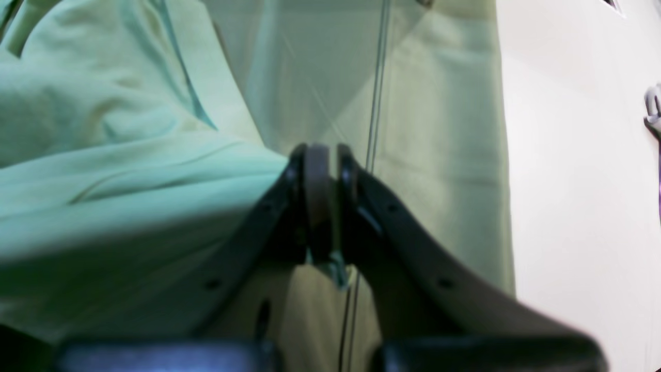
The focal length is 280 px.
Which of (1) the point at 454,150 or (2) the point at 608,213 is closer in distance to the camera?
(1) the point at 454,150

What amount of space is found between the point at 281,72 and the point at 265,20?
0.059 m

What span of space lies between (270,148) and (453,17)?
0.940 ft

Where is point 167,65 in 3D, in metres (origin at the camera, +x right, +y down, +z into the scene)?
(-0.140, -0.103, 0.240)

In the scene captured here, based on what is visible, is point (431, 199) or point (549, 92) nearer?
point (431, 199)

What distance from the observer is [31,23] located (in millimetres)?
216

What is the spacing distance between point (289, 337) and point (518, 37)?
0.488 meters

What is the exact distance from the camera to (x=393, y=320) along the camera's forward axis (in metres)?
0.076

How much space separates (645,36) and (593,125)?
13.21 inches

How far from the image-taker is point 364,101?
0.298 meters

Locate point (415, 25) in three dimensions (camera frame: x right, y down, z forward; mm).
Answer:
(100, -192, 337)

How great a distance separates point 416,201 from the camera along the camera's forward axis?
289 mm

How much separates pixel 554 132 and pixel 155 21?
0.481 m

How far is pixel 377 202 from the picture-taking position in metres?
0.084

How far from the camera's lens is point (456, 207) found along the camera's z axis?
296 mm

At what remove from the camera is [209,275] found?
0.198ft

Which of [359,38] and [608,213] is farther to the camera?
[608,213]

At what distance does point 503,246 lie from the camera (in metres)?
0.295

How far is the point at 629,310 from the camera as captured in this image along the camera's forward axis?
35.2cm

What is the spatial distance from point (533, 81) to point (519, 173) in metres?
0.151

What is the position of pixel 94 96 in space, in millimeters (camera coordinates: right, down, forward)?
(-164, -62, 193)
